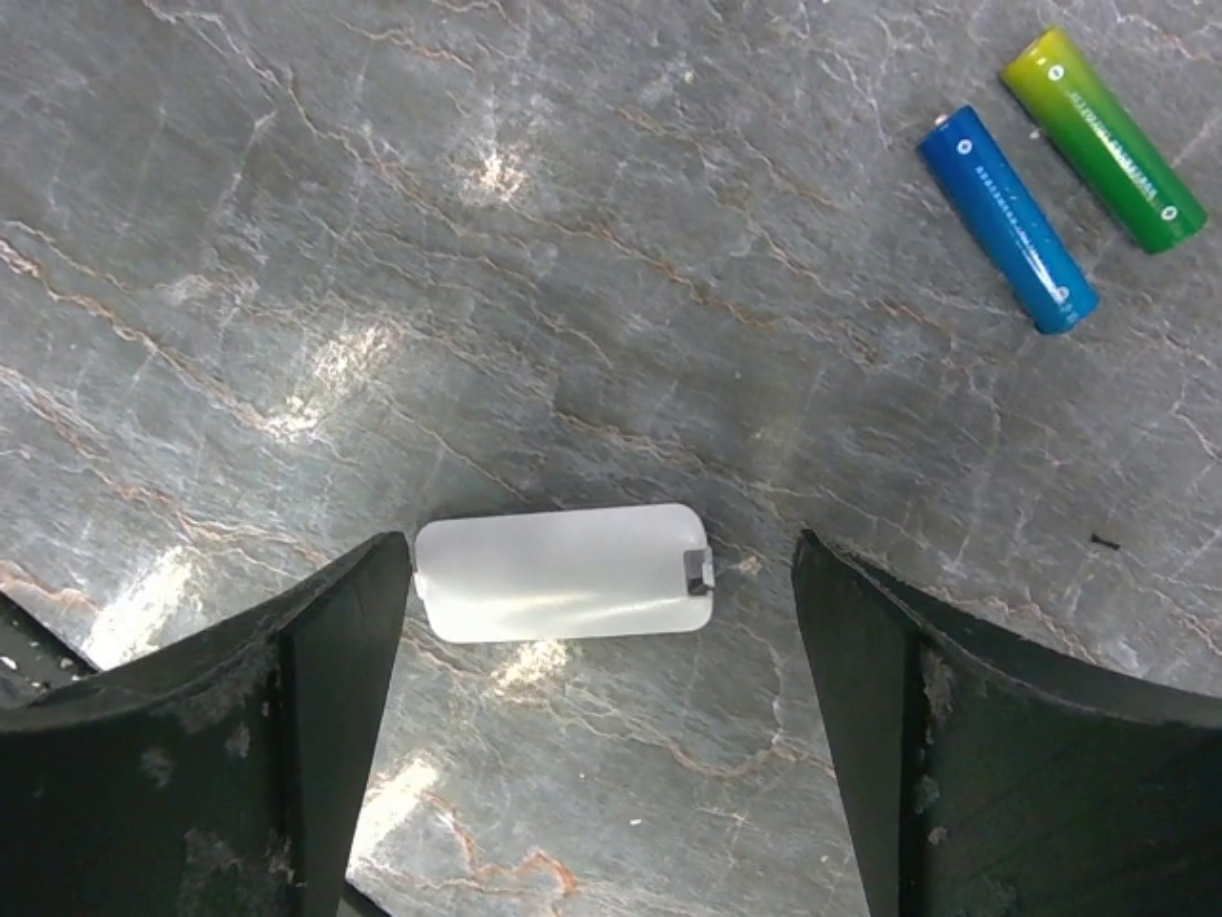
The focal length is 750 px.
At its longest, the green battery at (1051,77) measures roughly 0.042 m.
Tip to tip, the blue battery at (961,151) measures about 0.043 m.
